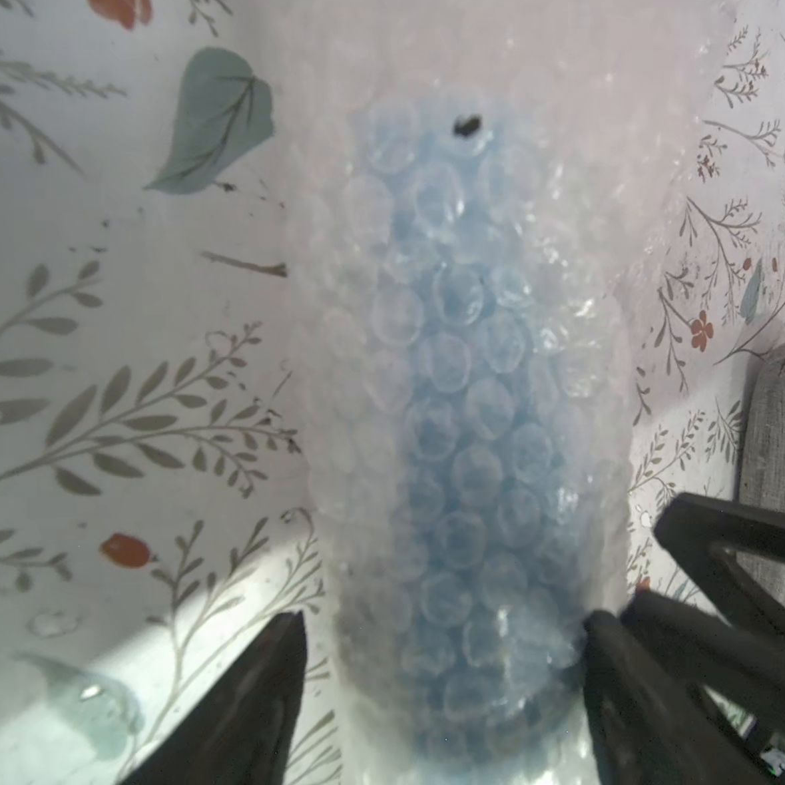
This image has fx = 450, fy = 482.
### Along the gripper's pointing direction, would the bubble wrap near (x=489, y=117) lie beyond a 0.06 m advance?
Nope

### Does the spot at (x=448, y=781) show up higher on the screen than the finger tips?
Nope

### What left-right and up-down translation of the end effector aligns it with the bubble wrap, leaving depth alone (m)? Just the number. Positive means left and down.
-0.006, -0.091

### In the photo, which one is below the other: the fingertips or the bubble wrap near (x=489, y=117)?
The fingertips

